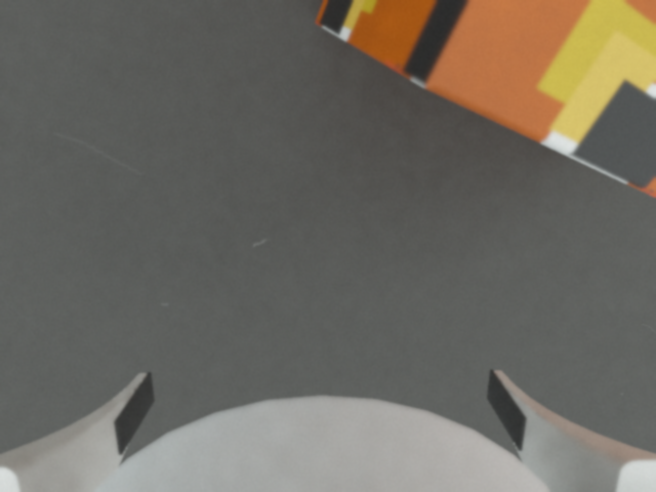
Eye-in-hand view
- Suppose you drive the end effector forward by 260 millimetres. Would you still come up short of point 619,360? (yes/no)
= No
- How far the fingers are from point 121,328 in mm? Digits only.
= 78
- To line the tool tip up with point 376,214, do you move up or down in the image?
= up
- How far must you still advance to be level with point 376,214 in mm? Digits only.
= 44
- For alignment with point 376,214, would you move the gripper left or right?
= right
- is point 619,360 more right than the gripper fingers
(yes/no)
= Yes
